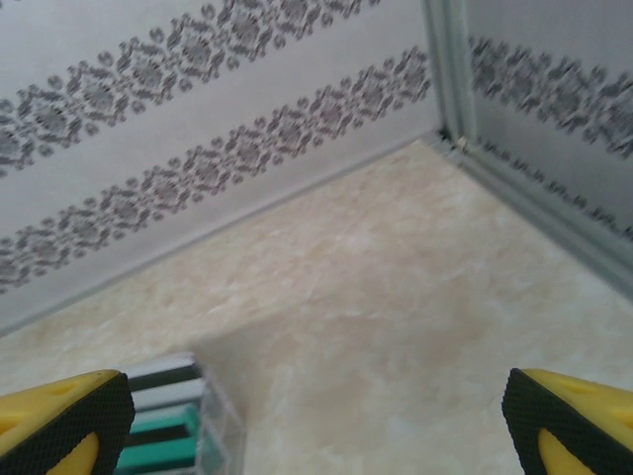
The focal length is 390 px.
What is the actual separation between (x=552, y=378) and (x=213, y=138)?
470 millimetres

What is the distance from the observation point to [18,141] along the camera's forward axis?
0.42 meters

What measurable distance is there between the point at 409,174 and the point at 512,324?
23.3 centimetres

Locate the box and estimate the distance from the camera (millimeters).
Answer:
(178, 426), 254 millimeters

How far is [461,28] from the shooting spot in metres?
0.45

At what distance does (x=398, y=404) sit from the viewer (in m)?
0.28

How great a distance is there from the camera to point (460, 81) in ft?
1.62

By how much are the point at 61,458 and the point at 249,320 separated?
1.047ft

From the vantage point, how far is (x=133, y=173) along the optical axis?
1.584 feet

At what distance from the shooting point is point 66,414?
7.2 centimetres

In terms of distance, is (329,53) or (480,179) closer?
(480,179)

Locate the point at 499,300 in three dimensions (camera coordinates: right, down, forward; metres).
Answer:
(0.147, 0.047, 0.311)

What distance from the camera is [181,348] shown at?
38.9cm

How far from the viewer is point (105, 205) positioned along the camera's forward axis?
49.5cm

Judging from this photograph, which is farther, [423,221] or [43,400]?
[423,221]

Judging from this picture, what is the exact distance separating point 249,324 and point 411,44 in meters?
0.39

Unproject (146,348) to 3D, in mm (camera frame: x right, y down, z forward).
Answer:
(-178, 112, 406)

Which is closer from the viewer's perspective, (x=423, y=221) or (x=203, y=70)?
(x=423, y=221)
